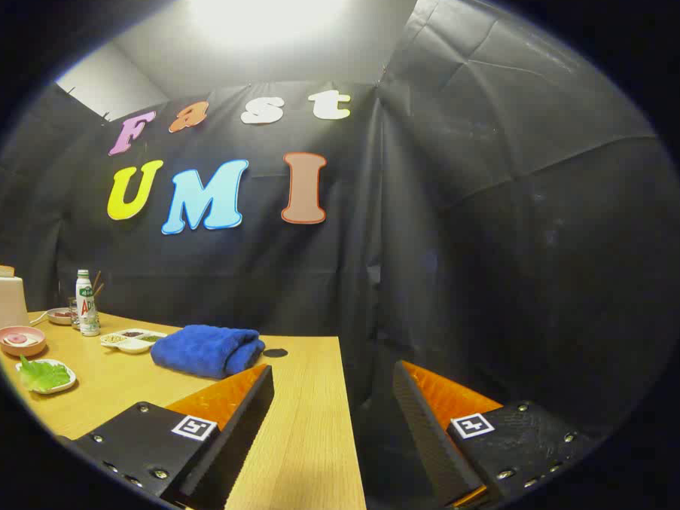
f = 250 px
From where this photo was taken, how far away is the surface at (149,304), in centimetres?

61.6 centimetres

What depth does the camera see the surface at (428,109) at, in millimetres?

504 millimetres

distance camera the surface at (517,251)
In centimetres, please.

43.3 centimetres

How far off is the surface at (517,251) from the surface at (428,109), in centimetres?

45.4 centimetres

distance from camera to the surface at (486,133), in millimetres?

480 millimetres

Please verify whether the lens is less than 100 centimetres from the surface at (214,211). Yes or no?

Yes

